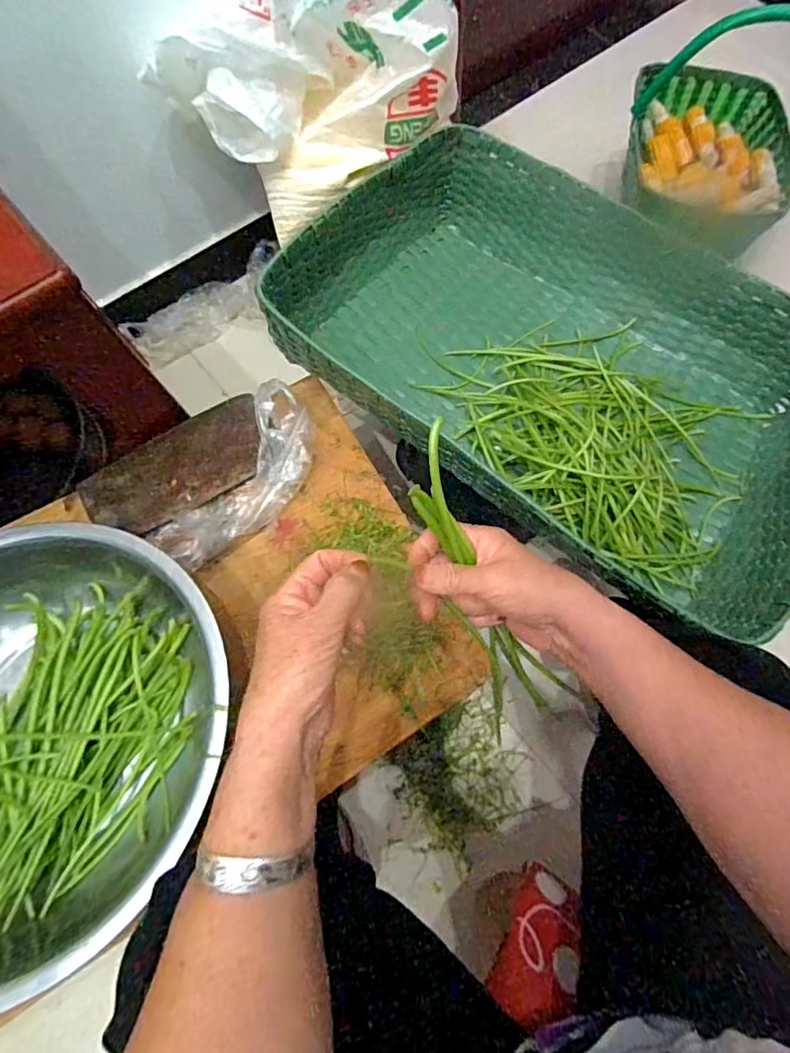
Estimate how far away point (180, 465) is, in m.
0.585
